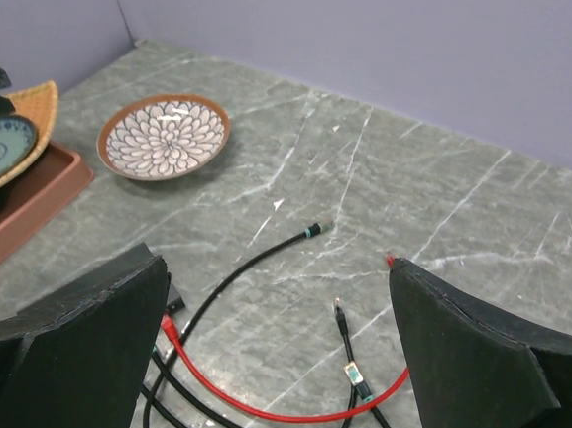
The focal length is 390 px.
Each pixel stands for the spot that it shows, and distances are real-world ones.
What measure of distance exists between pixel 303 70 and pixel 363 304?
1.564ft

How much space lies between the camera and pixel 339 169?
0.61 metres

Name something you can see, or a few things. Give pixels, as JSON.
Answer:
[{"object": "red plug", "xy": [391, 262]}]

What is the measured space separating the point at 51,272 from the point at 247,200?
27.4cm

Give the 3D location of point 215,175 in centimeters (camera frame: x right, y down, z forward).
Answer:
(-10.9, -5.9, 60.5)

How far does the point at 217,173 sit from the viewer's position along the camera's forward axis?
0.61m

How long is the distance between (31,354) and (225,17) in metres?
0.79

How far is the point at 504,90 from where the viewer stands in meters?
0.58

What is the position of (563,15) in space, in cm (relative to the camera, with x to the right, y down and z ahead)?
(34.6, -24.8, 48.1)

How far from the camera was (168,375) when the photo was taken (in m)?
0.40

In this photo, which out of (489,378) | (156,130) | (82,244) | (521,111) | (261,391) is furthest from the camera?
(156,130)

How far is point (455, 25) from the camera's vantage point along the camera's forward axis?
1.814 ft

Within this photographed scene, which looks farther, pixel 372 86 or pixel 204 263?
pixel 372 86

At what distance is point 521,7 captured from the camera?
0.50 meters

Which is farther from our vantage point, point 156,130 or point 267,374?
point 156,130

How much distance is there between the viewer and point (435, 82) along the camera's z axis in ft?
2.06

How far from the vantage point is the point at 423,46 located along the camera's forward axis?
0.60 m

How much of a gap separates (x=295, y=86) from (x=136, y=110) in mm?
296
